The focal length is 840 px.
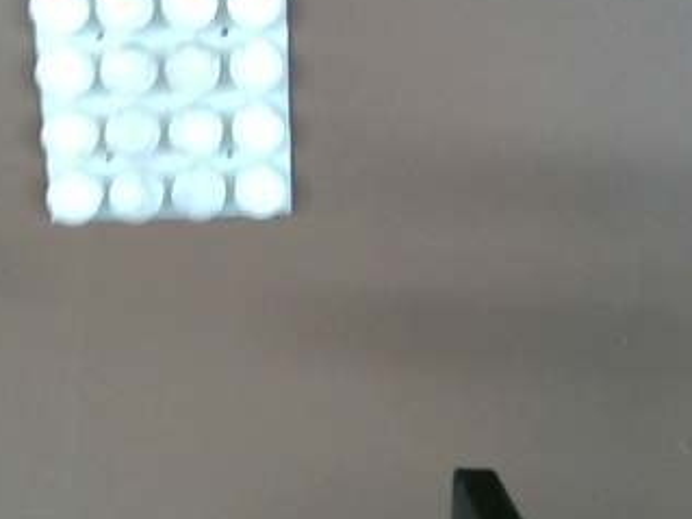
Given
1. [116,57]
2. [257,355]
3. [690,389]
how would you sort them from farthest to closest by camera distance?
1. [690,389]
2. [257,355]
3. [116,57]

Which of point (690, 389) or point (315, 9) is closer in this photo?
point (315, 9)

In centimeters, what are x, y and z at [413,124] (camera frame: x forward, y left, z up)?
(44.3, -3.5, 7.1)

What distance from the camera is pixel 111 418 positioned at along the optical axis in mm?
479

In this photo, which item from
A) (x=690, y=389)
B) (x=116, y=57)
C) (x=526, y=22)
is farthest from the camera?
(x=690, y=389)

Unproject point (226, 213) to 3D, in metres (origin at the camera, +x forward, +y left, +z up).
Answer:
(0.444, 0.064, 0.025)

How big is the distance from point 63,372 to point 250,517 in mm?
140

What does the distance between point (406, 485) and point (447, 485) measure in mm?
24

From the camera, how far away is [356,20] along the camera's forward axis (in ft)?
1.389

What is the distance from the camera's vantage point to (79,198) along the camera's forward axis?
1.413 feet

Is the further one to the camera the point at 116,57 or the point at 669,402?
the point at 669,402

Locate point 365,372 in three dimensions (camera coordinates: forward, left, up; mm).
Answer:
(485, -10, -63)

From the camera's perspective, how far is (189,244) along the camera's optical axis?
1.481 feet

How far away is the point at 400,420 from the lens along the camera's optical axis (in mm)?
496

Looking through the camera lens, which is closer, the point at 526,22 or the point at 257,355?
the point at 526,22

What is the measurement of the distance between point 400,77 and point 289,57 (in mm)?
58

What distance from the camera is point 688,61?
447 mm

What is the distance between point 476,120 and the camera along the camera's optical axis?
1.462ft

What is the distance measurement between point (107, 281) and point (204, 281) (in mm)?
54

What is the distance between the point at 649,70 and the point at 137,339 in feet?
1.019

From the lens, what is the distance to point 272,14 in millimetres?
405

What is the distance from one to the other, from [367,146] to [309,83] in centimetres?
4.6

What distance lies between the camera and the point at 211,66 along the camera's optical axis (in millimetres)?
406
